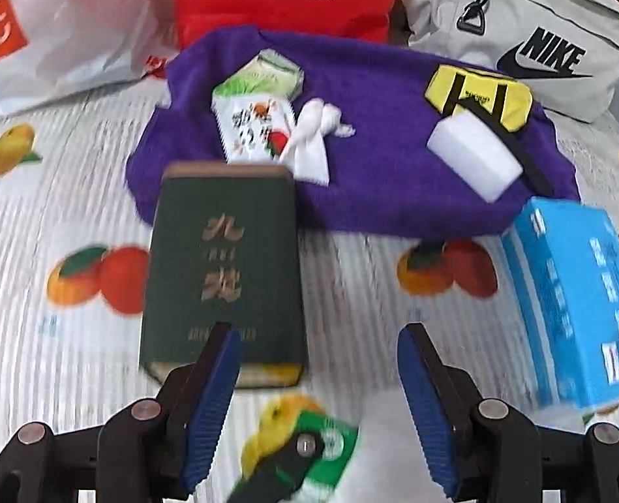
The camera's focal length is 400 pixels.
Depth to the spot at <241, 284>, please.
(A) 0.666 m (B) 0.437 m (C) 0.287 m (D) 0.189 m
(D)
How far back from the lens is the dark green box at <225, 280>?
(A) 0.904 m (B) 0.086 m (C) 0.412 m (D) 0.188 m
(D)
For the log: distance between the white cloth at <404, 496> and the dark green box at <225, 280>?
(A) 0.081 m (B) 0.149 m
(B)
Could you estimate how far the spot at <426, 113> is from the camera?
(A) 0.189 m (B) 0.368 m (C) 0.716 m
(B)
Can you tell how far the black watch strap at <529, 160> is from the camera?
(A) 0.312 m (B) 0.629 m
(A)
Estimate how far from the lens the grey Nike bag at <522, 45> is.
(A) 0.077 m (B) 0.363 m (C) 0.168 m
(B)
